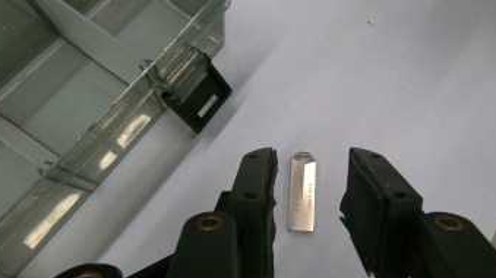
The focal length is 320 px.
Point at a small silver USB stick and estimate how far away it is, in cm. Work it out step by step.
Position in the image: (303, 192)
Edges: (302, 152), (302, 231)
Apparent size = 231 - 152 = 79 px
True size ≈ 3.9 cm
Distance from the camera = focal length × true size / apparent size = 320 × 3.9 / 79 = 15.8 cm
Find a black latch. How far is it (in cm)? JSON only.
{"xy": [201, 104], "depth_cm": 14.5}
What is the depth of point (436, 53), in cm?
19.0
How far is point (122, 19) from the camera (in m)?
0.16
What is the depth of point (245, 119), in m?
0.16
